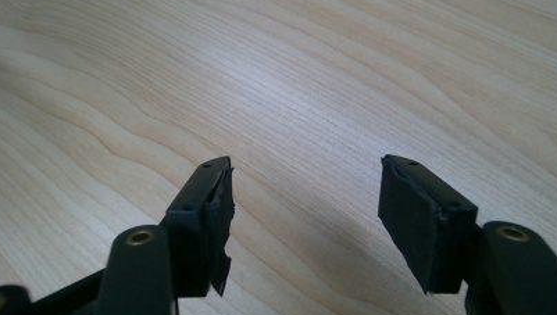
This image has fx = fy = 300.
Depth of the spot at pixel column 113, row 86 from the viewer? (in mm) A rough figure will do. Just the number.
Answer:
177
Checking: how far is the spot at pixel column 297, row 165 from my camera right now? (in mm) A rough figure will do. Just the number.
Answer:
148
What distance is the spot at pixel column 517, row 214 from the camera at? (in mm) A rough figure will do. Just the number.
Answer:
131
Is it the spot at pixel column 334, row 232 or the spot at pixel column 242, row 138 that's closer to the camera?
Answer:
spot at pixel column 334, row 232
